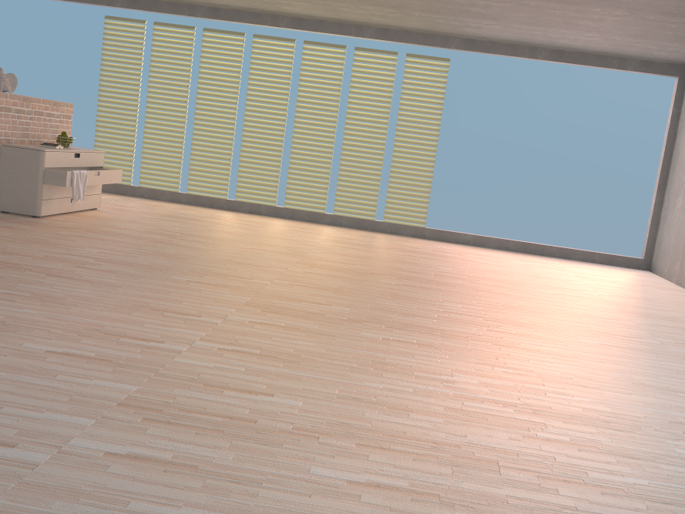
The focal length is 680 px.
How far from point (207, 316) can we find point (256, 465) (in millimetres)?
1677

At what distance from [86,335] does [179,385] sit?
0.70 meters

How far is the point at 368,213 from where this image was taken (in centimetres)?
860

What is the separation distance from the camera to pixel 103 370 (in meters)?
2.69

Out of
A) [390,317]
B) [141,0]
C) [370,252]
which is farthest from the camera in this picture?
[141,0]

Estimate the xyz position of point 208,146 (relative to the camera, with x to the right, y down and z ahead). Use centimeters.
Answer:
(-170, -141, 872)

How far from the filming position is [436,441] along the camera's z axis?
241cm

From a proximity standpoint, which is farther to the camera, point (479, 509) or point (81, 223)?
point (81, 223)

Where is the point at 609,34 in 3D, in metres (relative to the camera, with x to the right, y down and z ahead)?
(2.71, -2.25, 6.80)

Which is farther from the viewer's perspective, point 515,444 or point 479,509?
point 515,444

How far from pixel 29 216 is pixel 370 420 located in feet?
15.7

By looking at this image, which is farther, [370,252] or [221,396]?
[370,252]

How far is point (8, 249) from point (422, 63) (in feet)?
17.5

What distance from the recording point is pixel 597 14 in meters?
6.06

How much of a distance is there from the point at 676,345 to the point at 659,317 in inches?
37.5

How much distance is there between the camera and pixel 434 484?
82.3 inches

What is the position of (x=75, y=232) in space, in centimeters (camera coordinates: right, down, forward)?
(-220, -20, 568)

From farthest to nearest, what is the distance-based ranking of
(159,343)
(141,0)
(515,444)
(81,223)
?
(141,0), (81,223), (159,343), (515,444)

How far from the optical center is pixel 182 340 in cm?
318

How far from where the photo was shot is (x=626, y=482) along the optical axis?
2.27 m

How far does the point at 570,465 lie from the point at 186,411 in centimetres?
134

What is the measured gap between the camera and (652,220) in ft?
26.8

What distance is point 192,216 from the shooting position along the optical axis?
25.3ft
